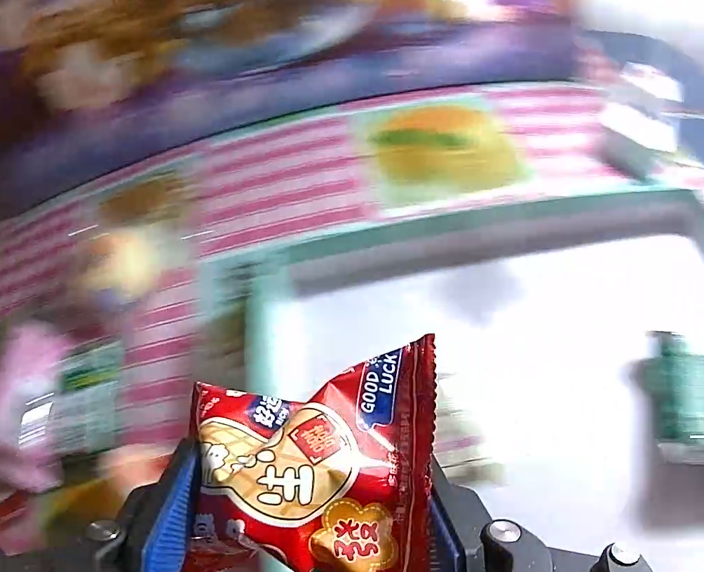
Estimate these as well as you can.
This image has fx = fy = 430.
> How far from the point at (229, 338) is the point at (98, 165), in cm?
Roughly 24.9 centimeters in a straight line.
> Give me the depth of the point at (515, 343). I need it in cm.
Roughly 21.2 centimeters.
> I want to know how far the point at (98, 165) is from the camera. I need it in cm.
Around 34.8 centimeters.
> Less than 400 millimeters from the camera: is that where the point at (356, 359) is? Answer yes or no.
Yes.
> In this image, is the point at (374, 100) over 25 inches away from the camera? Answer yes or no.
No.
